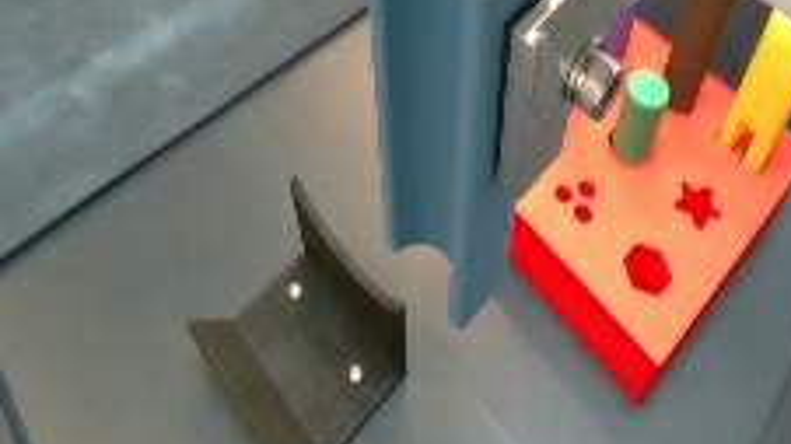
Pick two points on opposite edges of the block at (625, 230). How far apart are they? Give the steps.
Physical size ≈ 23.1 cm
Edges: (563, 320), (725, 88)
Size in pixels = √((725 - 563)² + (320 - 88)²) = 283 px
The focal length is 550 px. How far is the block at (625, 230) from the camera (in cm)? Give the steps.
Distance = focal length · physical size / size in pixels = 550 · 23.1 / 283 = 44.9 cm
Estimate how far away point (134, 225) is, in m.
0.476
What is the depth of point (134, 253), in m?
0.462
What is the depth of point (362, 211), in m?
0.488
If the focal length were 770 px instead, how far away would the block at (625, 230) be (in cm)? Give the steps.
Distance = focal length · physical size / size in pixels = 770 · 23.1 / 283 = 62.9 cm
